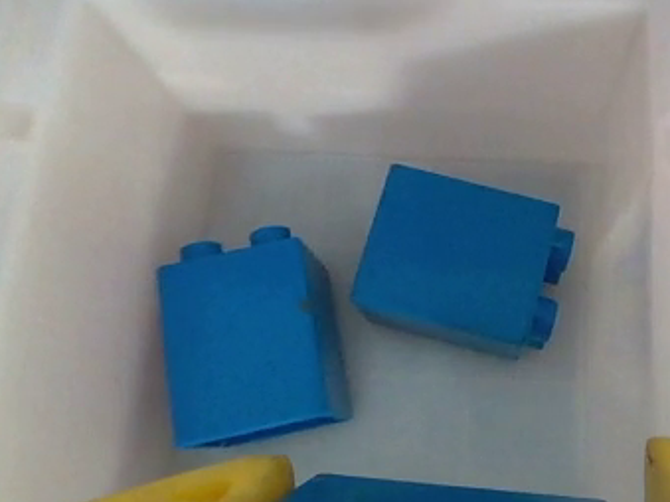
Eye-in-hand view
<question>For this image, is the spot at (404, 301) less than 11 centimetres away from the camera?</question>
<answer>no</answer>
<question>Estimate depth: the spot at (469, 309). A rough figure will do.</question>
<answer>16 centimetres</answer>
<question>Camera distance of the spot at (419, 123)? A rough figure will do.</question>
<answer>18 centimetres</answer>
<question>is the spot at (64, 344) more distant from the lens than the spot at (157, 378)</question>
<answer>no</answer>
<question>Depth estimate for the spot at (374, 242), please. A rough figure will do.</question>
<answer>17 centimetres</answer>
<question>Is the spot at (97, 24) at less than 9 centimetres from the camera?</question>
<answer>no</answer>
